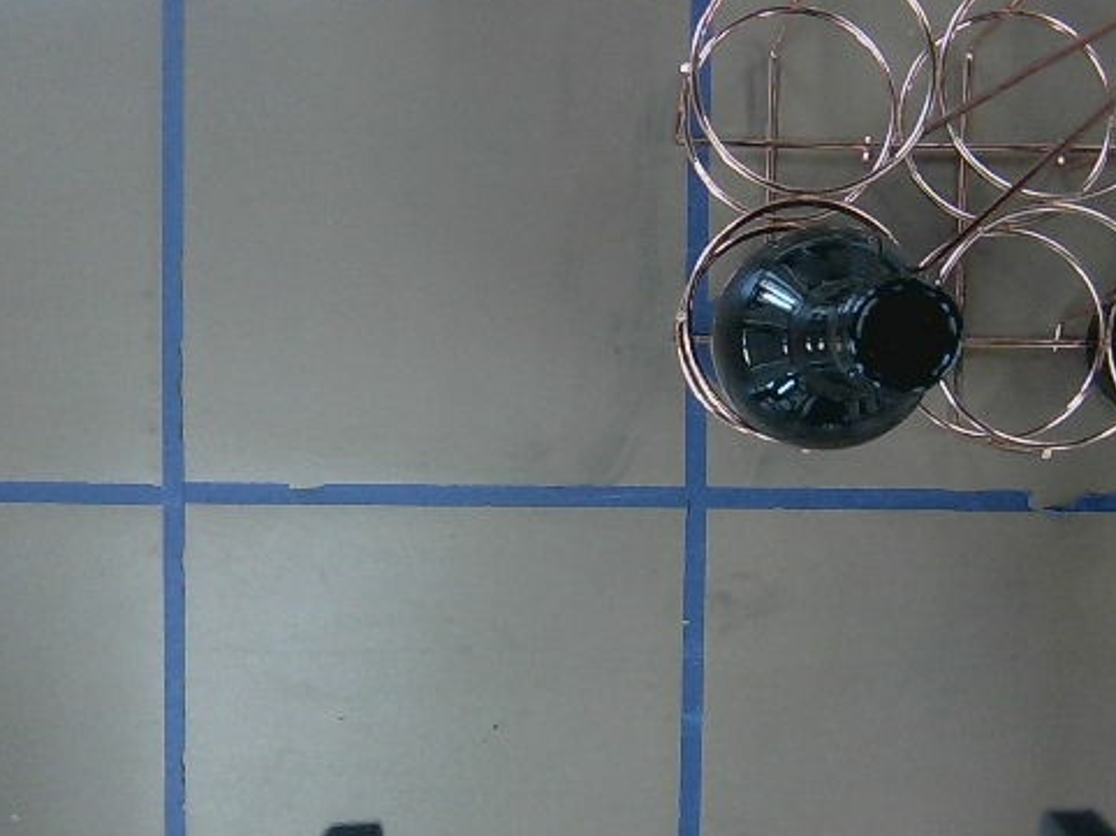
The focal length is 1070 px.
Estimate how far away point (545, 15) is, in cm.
48.8
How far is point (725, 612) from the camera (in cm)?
50.0
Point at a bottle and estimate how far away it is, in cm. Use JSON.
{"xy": [834, 341], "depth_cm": 25.5}
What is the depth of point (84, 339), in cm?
50.0
